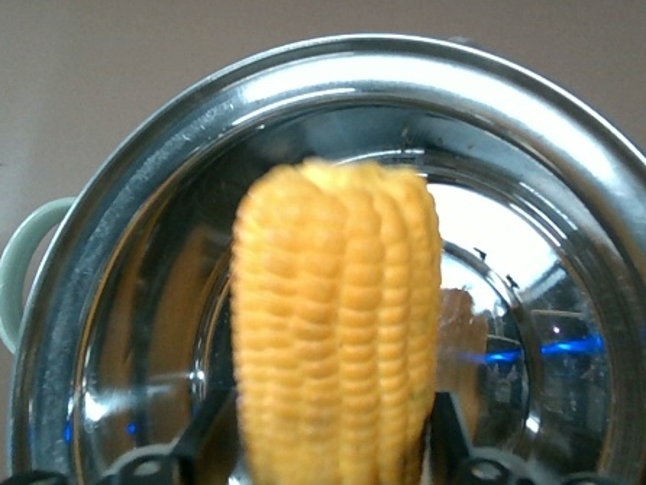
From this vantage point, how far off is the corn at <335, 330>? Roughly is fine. 13cm
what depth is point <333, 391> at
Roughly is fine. 14cm
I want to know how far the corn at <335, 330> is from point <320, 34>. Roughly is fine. 27cm
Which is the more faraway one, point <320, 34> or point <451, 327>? point <320, 34>
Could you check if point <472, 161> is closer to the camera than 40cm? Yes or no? yes
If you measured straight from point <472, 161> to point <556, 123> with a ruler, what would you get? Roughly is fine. 6cm
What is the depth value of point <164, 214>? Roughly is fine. 23cm
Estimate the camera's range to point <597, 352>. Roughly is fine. 22cm
